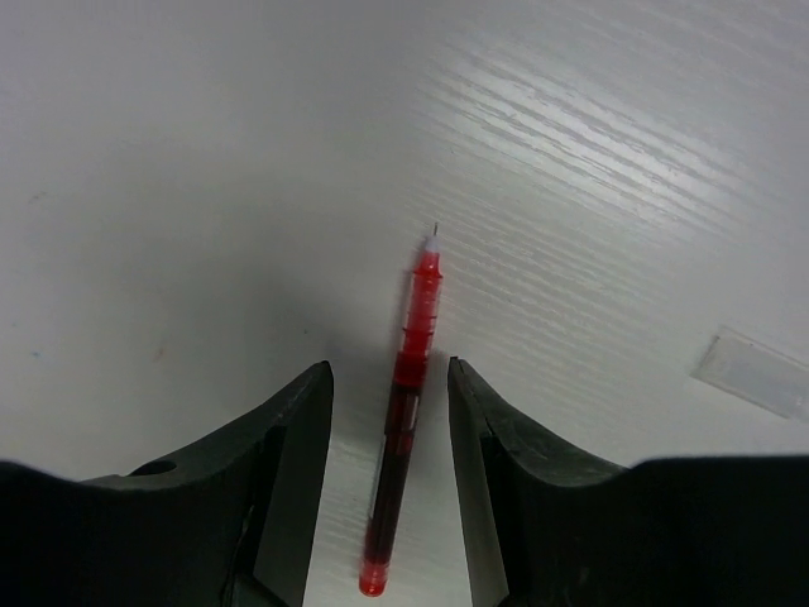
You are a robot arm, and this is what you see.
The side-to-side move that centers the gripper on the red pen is 0.01 metres to the right.
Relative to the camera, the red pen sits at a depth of 0.15 metres.
